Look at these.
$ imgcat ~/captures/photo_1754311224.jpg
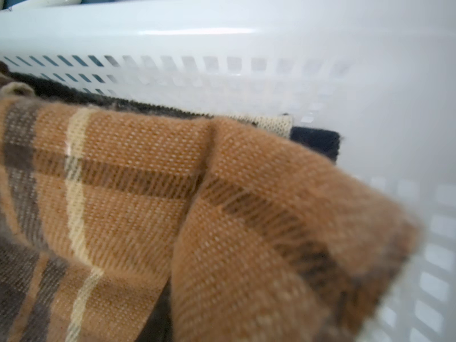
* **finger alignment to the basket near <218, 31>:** right: 5 millimeters; up: 100 millimeters
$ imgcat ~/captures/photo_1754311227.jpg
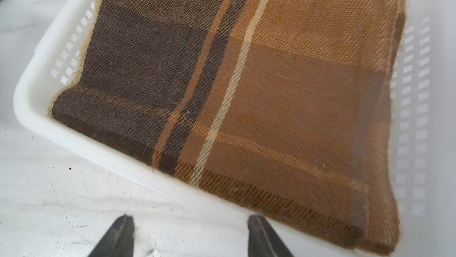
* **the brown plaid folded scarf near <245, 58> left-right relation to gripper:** right
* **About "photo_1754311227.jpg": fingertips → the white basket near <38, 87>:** 215 millimeters
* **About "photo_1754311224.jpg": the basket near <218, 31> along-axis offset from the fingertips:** 32 millimeters
